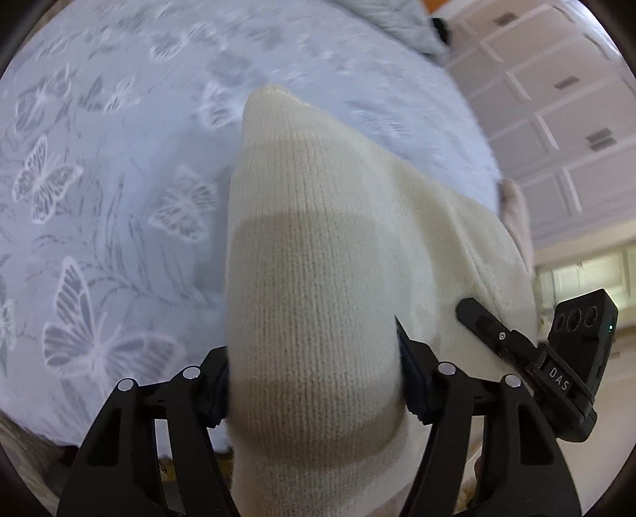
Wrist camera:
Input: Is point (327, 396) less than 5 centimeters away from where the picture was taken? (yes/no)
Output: no
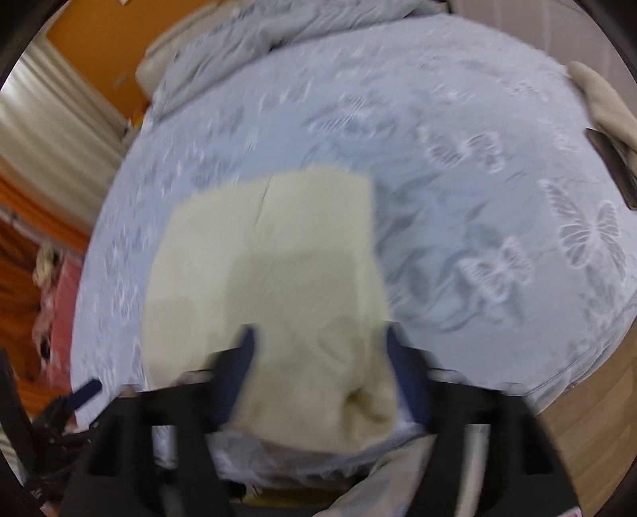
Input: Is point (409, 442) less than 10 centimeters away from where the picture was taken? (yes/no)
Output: no
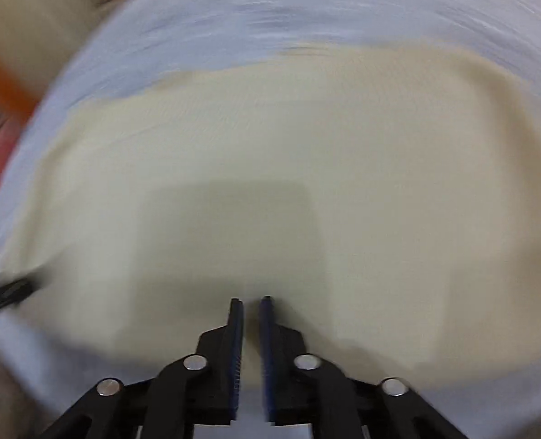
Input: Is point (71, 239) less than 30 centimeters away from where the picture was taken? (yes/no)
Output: yes
